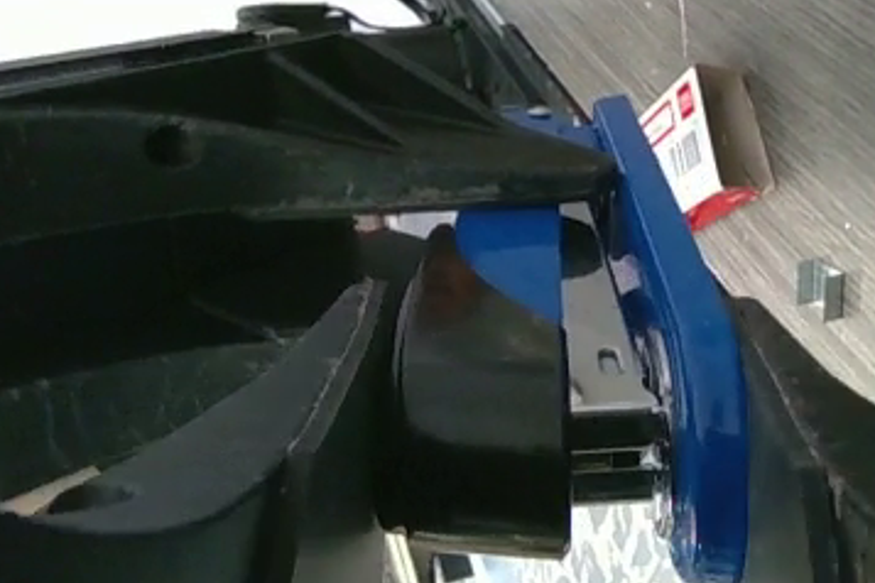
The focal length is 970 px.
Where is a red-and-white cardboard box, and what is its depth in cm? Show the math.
Location: (704, 133)
Edges: (680, 78), (744, 205)
Size in pixels = sqrt((744 - 680)^2 + (205 - 78)^2) = 142 px
Real size ≈ 4.2 cm
Depth = focal length * real size / size in pixels = 970 * 4.2 / 142 = 28.7 cm
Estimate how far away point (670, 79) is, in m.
0.331
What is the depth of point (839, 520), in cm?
7.2
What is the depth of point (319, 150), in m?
0.171
